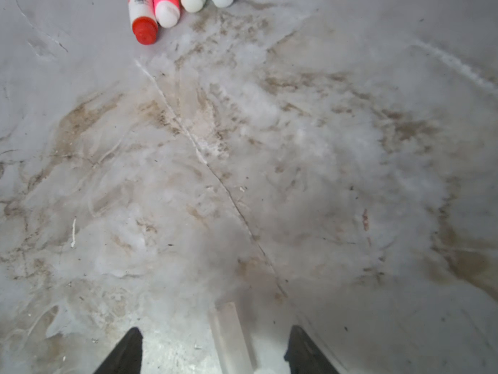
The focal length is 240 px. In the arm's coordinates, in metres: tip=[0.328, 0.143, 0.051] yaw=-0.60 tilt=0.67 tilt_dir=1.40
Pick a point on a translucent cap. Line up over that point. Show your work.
Translucent cap: pixel (232, 347)
Going straight down, the gripper lands at: (235, 310)
Offset right in the image ≈ -0.001 m
Offset up in the image ≈ -0.018 m
Image right, in the arm's axes = (cos(yaw), sin(yaw)) = (cos(-0.60), sin(-0.60)) = (0.825, -0.565)
Image up, in the arm's axes = (-sin(yaw), cos(yaw)) = (0.565, 0.825)
Move = offset right · image right + offset up · image up = -0.001 · (0.825, -0.565) + (-0.018) · (0.565, 0.825) = (-0.011, -0.014) m
Target = tip + move = (0.328, 0.143) + (-0.011, -0.014) = (0.317, 0.129) m
Distance to move = √((-0.011)² + (-0.014)²) = 0.018 m
Lined up before moving (within 0.02 m)? 0.018 < 0.02, so yes
